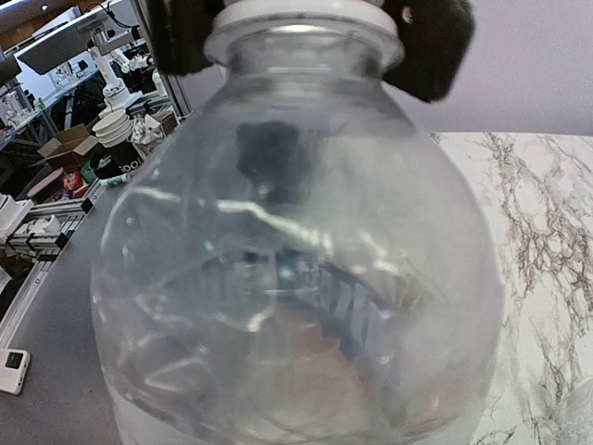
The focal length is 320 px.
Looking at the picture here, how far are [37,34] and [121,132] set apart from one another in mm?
3560

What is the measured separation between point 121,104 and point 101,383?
1.069 metres

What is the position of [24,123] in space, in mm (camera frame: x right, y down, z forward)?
(-2259, -823, 2000)

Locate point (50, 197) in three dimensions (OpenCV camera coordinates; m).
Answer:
(-1.862, -0.173, 2.022)

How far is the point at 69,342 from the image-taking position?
383mm

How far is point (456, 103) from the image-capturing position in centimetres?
55.5

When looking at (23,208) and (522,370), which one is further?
(23,208)

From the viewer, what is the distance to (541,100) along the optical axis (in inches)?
19.52

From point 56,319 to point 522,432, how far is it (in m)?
0.652

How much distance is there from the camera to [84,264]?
1.647 feet

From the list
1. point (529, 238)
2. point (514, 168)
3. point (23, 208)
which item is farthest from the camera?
point (23, 208)

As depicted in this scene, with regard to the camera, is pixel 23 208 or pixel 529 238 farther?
pixel 23 208

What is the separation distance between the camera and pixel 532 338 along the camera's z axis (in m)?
0.260

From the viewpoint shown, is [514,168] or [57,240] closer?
[514,168]

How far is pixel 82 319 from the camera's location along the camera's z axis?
16.24 inches

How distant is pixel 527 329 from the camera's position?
269 mm

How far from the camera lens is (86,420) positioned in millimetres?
292

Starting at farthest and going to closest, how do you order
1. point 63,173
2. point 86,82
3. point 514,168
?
point 86,82 → point 63,173 → point 514,168

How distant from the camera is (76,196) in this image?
2.017 meters

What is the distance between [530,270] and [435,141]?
0.308 meters

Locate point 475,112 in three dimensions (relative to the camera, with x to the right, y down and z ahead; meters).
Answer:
(0.386, -0.221, 0.557)

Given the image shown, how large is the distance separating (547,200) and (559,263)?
12.4 centimetres

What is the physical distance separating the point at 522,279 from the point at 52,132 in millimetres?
3456
